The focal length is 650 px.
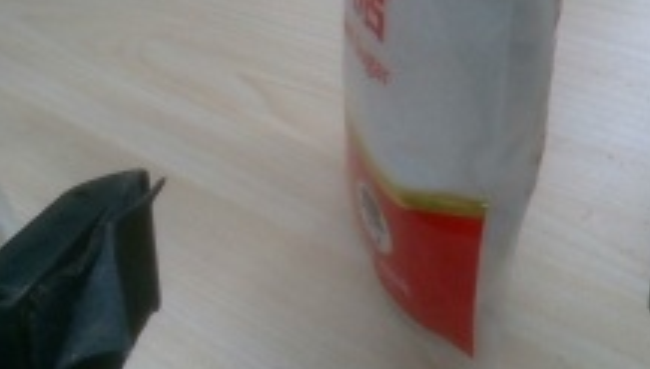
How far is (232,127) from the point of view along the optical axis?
0.289 metres

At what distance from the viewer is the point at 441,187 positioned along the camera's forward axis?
15.0cm

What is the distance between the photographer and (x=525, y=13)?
0.119 m

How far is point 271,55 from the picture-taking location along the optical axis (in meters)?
0.335

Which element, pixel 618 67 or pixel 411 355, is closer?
pixel 411 355

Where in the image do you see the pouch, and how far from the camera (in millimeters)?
(450, 70), 131 millimeters

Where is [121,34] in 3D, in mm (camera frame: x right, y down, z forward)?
(-113, -83, 361)

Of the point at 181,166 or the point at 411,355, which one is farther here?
the point at 181,166

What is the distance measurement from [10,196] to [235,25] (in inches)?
6.10

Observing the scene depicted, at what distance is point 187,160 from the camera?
27.4cm

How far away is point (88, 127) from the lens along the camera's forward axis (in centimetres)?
29.6

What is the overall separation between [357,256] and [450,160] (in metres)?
0.090

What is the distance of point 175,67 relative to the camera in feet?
1.088

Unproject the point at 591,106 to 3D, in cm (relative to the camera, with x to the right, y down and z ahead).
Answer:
(11.9, -3.5, 28.6)

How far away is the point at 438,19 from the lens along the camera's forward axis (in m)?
0.126

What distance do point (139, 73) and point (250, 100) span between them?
0.066m

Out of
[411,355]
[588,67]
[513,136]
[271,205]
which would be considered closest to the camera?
[513,136]
